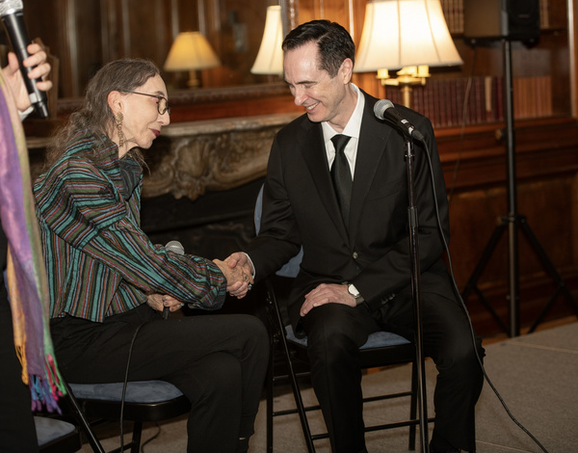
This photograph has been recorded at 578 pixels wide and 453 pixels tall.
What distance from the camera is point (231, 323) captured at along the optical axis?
2094mm

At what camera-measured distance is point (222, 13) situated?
5.20 metres

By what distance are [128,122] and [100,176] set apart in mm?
245

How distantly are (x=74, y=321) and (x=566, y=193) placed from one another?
12.1 feet

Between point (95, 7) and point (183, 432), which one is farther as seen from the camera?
point (95, 7)

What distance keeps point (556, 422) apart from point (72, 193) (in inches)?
78.6

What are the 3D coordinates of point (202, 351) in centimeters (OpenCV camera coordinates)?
(-23, 33, 204)

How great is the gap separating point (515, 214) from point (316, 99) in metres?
1.88

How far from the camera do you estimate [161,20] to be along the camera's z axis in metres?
5.39

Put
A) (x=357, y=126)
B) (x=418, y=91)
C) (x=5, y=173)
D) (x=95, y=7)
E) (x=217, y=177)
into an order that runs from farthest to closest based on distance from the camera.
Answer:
(x=95, y=7) > (x=418, y=91) > (x=217, y=177) > (x=357, y=126) > (x=5, y=173)

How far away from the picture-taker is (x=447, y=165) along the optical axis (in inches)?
170

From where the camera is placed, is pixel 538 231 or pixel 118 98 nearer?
pixel 118 98

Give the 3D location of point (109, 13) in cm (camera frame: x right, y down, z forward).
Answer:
(-126, -149, 536)

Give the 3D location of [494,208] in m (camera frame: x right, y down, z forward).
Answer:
(1.23, -0.11, 4.59)

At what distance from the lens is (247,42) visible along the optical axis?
15.7 feet

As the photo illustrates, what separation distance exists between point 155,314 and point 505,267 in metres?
2.90

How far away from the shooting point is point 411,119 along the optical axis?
2475 mm

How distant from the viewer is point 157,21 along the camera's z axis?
5.39m

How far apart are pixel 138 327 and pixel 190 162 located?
1.58 meters

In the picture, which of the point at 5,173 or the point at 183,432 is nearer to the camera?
the point at 5,173

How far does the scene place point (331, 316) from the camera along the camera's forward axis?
2.29 m

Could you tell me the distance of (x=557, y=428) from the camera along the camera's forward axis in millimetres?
2834

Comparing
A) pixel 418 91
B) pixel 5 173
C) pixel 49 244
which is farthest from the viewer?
pixel 418 91
